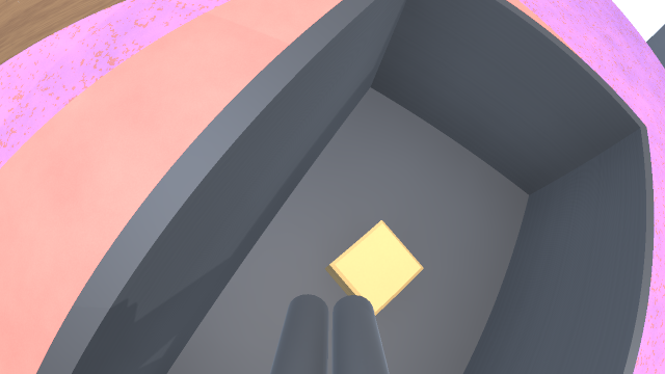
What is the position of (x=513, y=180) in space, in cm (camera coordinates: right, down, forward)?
(10.1, -0.4, 15.8)

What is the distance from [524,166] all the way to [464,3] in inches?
3.56

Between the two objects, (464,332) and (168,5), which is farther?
(168,5)

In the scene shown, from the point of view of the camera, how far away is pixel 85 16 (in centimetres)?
35.0

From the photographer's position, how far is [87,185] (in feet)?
0.409

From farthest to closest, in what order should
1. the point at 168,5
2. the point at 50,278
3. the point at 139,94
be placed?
the point at 168,5, the point at 139,94, the point at 50,278

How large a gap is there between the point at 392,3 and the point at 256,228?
0.092 m

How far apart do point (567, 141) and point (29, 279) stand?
0.266 m

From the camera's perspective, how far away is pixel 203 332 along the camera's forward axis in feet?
0.362

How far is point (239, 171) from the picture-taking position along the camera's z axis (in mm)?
65

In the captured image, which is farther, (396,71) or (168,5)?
(168,5)

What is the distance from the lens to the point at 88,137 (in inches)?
5.24

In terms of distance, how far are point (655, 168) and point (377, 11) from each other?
35.1cm

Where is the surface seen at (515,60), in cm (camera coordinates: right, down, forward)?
(7.3, -5.0, 10.5)

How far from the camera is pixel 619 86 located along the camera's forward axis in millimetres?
248

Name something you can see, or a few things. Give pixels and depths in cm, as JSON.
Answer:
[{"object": "bin", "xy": [417, 155], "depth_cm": 15.5}, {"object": "block", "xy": [375, 267], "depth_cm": 11.5}]

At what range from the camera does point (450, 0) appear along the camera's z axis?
0.332 ft

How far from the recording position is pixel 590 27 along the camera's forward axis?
288 millimetres
